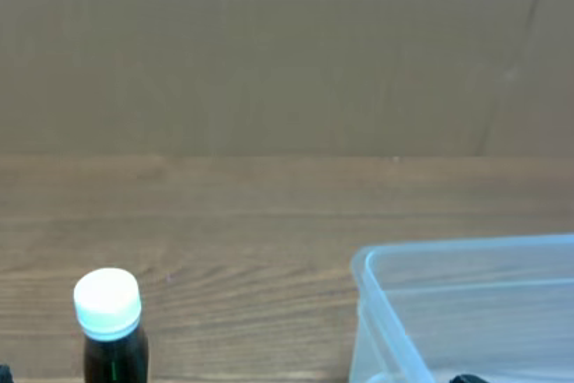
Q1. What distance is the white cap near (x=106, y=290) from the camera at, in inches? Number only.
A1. 8.1

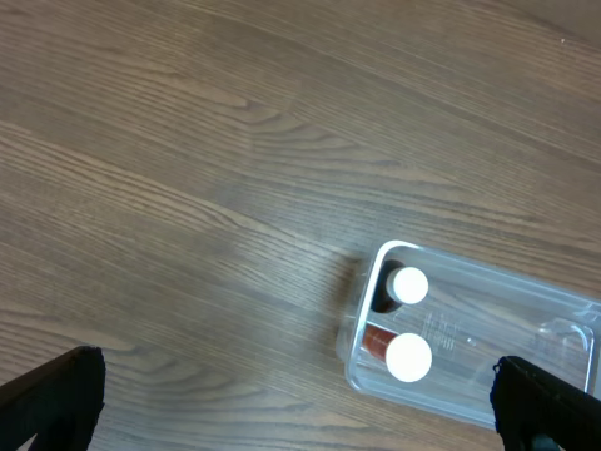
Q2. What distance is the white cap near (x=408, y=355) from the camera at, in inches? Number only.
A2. 11.6

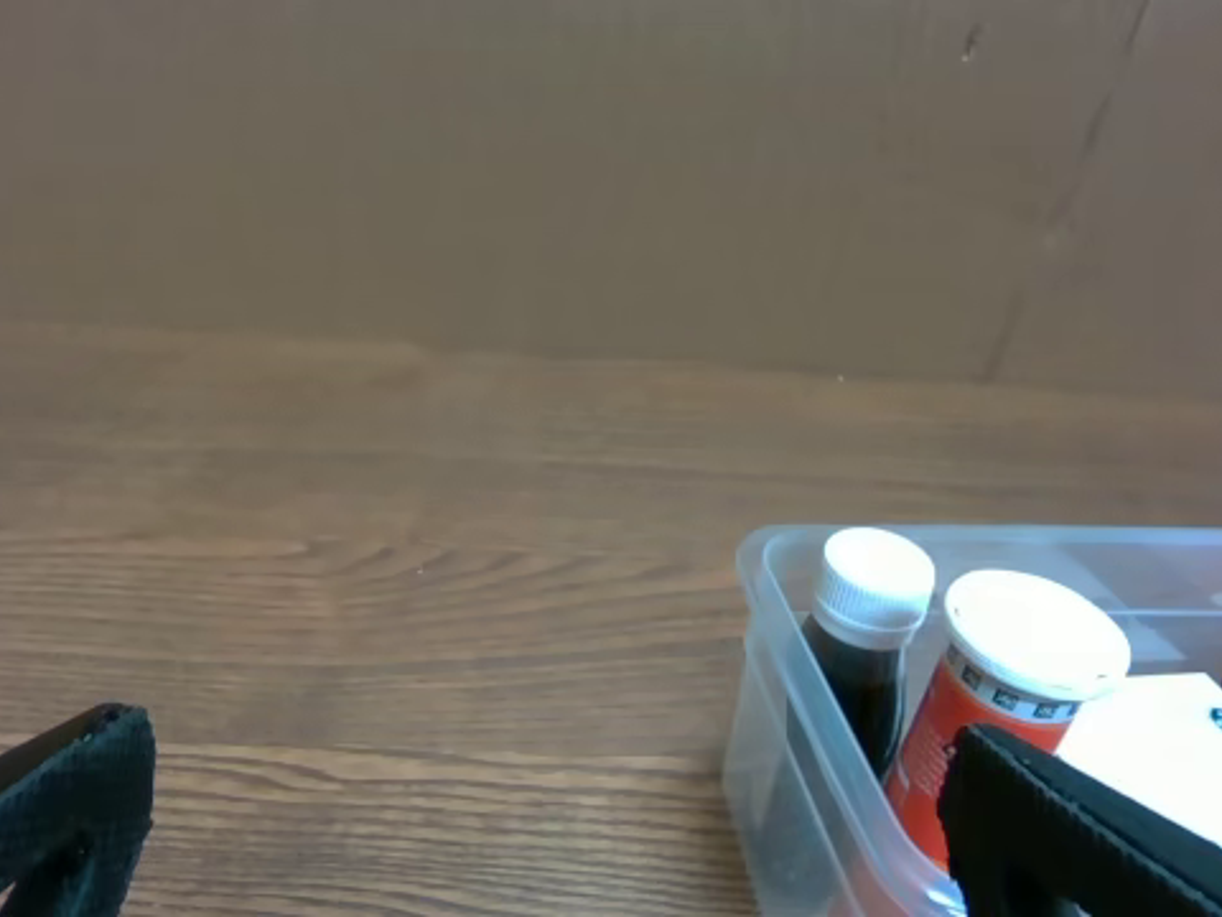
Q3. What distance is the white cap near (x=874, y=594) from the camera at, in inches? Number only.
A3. 8.5

